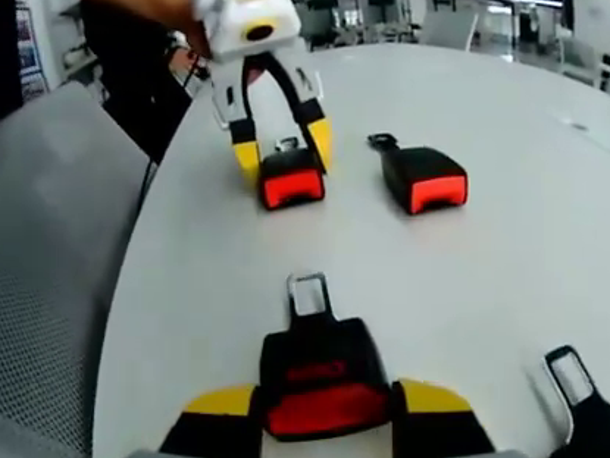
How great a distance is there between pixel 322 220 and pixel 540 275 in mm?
154

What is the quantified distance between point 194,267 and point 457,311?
0.563ft

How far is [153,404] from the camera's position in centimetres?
12.8

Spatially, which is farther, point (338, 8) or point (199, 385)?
point (338, 8)

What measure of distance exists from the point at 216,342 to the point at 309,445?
0.08 metres

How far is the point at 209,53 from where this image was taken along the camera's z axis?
244 mm

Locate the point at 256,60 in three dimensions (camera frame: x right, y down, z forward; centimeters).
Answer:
(-4.6, -15.9, 26.1)

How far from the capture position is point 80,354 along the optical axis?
0.16 m

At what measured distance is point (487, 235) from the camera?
0.595 ft

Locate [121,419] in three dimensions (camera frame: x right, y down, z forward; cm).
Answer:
(-9.9, 9.8, 12.1)

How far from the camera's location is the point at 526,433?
0.08 meters

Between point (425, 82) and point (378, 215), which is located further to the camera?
point (425, 82)

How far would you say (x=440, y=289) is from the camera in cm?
15.6

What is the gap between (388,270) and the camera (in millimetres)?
175

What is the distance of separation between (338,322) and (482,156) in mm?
243

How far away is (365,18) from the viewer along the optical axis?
4.95 meters

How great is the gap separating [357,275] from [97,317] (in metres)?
0.20

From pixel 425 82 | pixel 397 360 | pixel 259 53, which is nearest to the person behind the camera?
pixel 397 360

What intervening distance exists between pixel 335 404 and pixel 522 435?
8.3 centimetres

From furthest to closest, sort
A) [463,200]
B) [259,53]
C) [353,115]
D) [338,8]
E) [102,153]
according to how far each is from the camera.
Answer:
[338,8] > [353,115] > [102,153] > [259,53] > [463,200]

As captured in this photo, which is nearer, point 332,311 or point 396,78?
point 332,311

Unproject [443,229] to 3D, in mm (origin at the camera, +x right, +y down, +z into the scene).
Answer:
(92, 0, 194)

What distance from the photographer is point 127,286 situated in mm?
207
